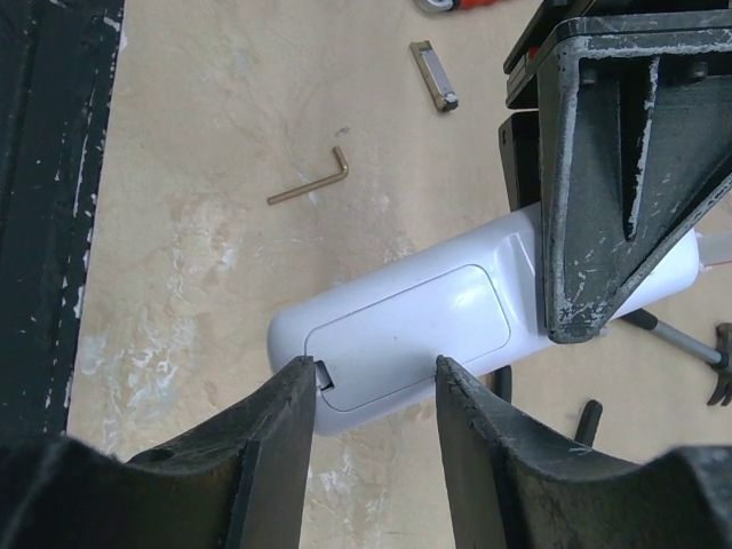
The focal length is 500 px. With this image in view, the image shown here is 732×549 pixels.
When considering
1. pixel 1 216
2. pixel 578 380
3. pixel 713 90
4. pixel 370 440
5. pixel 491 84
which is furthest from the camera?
pixel 491 84

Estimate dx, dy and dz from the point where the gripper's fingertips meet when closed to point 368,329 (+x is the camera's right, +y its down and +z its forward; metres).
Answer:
(-0.002, -0.012, 0.001)

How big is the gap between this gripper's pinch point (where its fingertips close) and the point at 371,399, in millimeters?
10

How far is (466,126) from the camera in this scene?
38.7cm

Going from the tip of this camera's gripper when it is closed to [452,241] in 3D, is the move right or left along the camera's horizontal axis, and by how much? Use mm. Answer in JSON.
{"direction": "right", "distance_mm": 24}

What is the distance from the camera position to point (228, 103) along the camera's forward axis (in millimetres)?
316

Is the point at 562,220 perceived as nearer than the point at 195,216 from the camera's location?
Yes

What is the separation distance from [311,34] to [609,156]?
0.27m

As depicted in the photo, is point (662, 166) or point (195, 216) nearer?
point (662, 166)

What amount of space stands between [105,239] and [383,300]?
0.637 ft

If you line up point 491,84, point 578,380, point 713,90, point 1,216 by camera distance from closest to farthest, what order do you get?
point 713,90
point 1,216
point 578,380
point 491,84

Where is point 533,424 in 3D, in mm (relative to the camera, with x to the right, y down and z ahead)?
(31, 28, 90)

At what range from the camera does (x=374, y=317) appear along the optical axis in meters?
0.15

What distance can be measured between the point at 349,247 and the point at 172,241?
108mm

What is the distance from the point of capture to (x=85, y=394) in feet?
0.84

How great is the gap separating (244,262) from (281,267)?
0.075ft

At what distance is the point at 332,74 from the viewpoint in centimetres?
35.0

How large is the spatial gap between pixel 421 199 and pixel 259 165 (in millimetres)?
116

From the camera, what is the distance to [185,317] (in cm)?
28.2

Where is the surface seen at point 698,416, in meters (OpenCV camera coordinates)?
(0.297, 0.127, 0.427)

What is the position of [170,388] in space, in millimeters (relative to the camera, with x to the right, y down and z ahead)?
(-106, 62, 272)

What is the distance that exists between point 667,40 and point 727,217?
19.19 inches

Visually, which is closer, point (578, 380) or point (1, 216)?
point (1, 216)

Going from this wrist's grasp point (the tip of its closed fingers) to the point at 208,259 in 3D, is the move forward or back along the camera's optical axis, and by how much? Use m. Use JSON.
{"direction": "forward", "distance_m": 0.146}

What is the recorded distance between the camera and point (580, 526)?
4.7 centimetres

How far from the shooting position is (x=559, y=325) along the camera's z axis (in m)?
0.14

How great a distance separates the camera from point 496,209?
0.38 m
